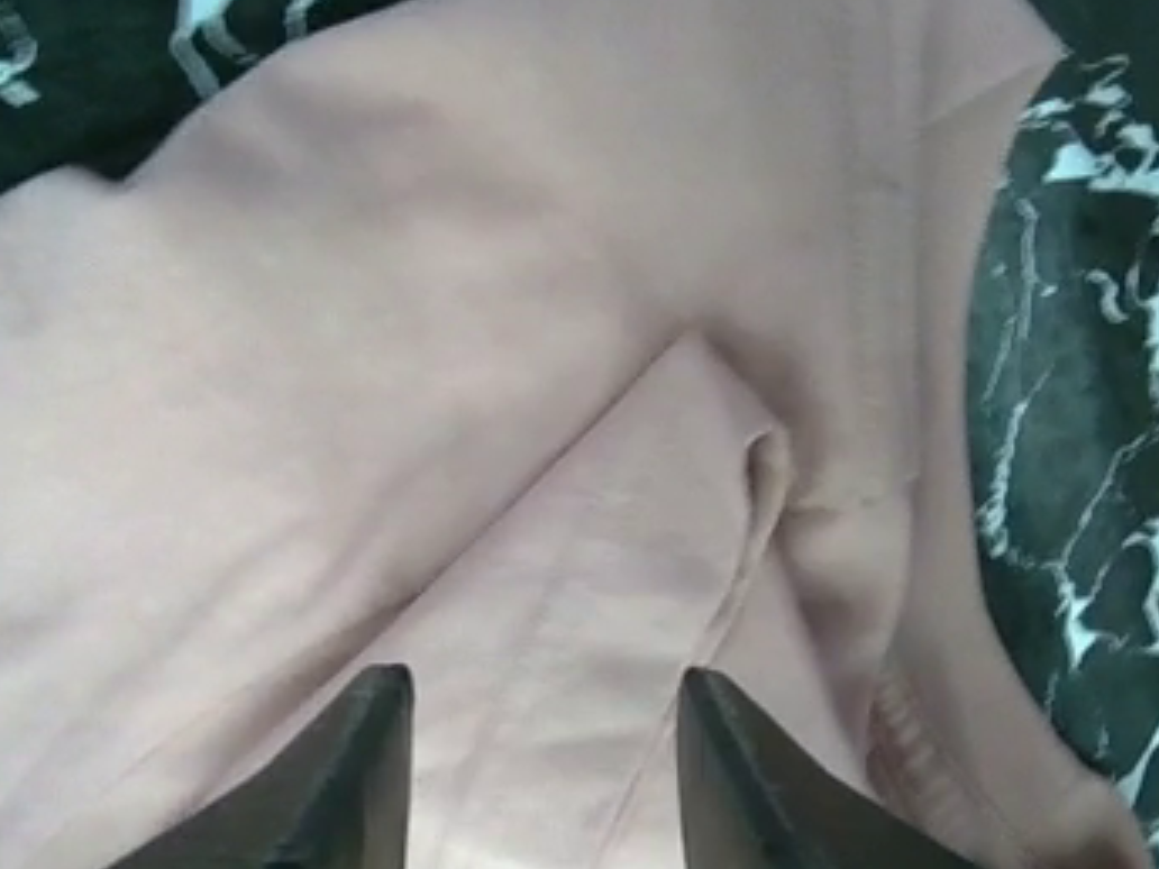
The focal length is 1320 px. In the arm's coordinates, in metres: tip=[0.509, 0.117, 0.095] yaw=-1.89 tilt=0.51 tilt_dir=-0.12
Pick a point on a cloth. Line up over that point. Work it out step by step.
Cloth: at (510, 351)
Where the gripper would land: (593, 488)
Offset right in the image ≈ -0.013 m
Offset up in the image ≈ 0.022 m
Image right, in the arm's axes = (cos(yaw), sin(yaw)) = (cos(-1.89), sin(-1.89)) = (-0.314, -0.949)
Image up, in the arm's axes = (-sin(yaw), cos(yaw)) = (0.949, -0.314)
Move = offset right × image right + offset up × image up = -0.013 × (-0.314, -0.949) + 0.022 × (0.949, -0.314) = (0.025, 0.005) m
Target = tip + move = (0.509, 0.117) + (0.025, 0.005) = (0.534, 0.122) m
Length of the move = √(0.025² + 0.005²) = 0.025 m
Lined up before the move (within 0.02 m)? 0.025 ≥ 0.02, so no
